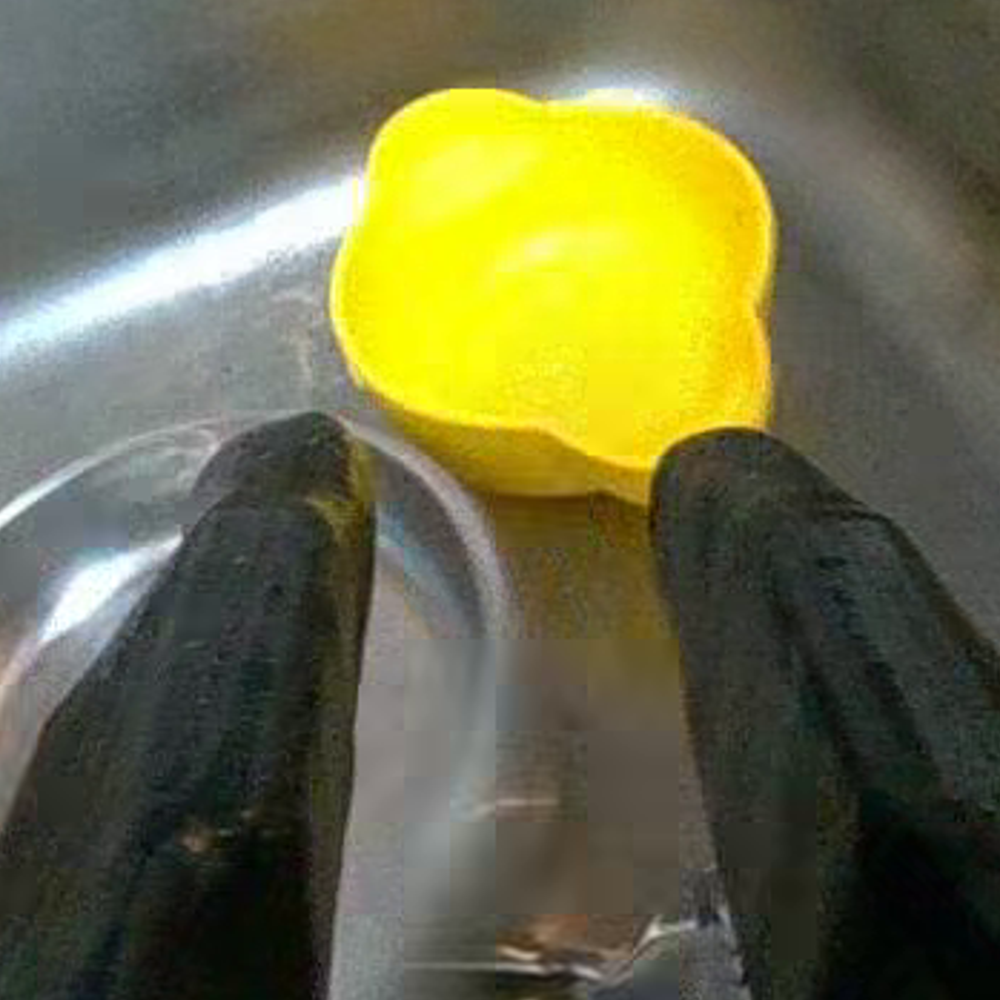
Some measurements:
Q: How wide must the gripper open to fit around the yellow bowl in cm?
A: Maybe 10.3 cm.
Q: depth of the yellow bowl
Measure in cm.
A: The camera is 30.2 cm from the yellow bowl.
